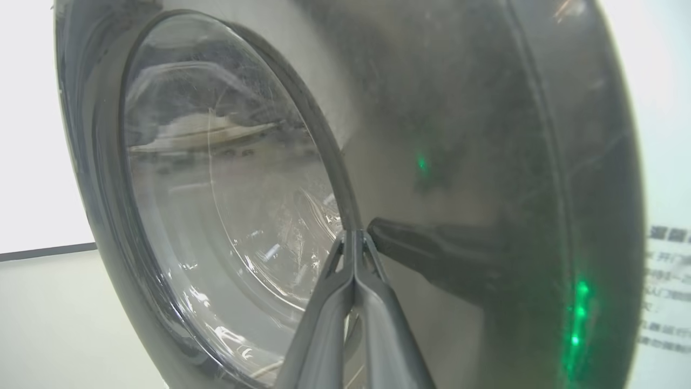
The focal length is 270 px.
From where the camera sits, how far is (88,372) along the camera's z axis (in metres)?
0.57

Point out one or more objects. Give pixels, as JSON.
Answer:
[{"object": "door", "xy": [475, 134]}]

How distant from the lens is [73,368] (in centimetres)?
57.6

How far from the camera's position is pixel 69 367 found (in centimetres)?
57.5
